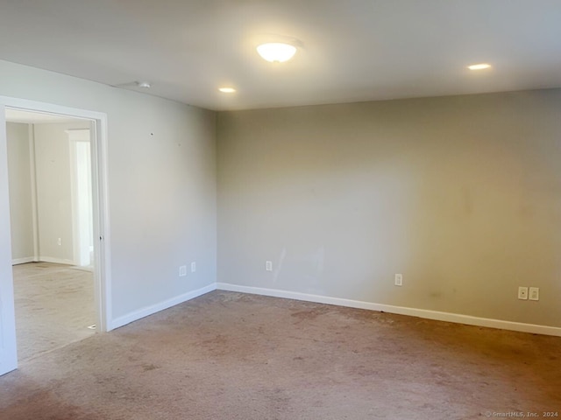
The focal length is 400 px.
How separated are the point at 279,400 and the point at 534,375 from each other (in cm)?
195

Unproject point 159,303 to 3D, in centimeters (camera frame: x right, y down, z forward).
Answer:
(-137, 106, 459)

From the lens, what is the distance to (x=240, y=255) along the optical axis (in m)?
5.38

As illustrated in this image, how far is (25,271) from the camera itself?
21.3ft

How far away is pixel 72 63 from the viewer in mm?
3096

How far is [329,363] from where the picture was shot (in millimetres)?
3281

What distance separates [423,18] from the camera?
2.15 m

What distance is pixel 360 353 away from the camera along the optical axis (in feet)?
11.4

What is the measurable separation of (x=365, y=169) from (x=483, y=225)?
1351mm

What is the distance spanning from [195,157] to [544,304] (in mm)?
4102

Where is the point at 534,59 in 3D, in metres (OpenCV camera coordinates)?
(1.80, -1.07, 2.87)

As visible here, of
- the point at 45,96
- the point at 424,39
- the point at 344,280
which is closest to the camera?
the point at 424,39

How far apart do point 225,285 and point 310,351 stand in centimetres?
223

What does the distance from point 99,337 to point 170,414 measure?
1.60m

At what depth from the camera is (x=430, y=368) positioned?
3.18 meters

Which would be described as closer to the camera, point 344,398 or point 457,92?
point 344,398

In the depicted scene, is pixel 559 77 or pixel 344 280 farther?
pixel 344 280

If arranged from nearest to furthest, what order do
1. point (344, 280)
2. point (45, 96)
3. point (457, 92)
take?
1. point (45, 96)
2. point (457, 92)
3. point (344, 280)

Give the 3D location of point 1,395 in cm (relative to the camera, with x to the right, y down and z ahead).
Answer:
(-190, 126, 276)

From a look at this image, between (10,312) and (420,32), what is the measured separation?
350cm

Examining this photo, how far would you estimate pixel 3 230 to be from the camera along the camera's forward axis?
3055 millimetres

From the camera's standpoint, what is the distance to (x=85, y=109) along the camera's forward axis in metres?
3.64
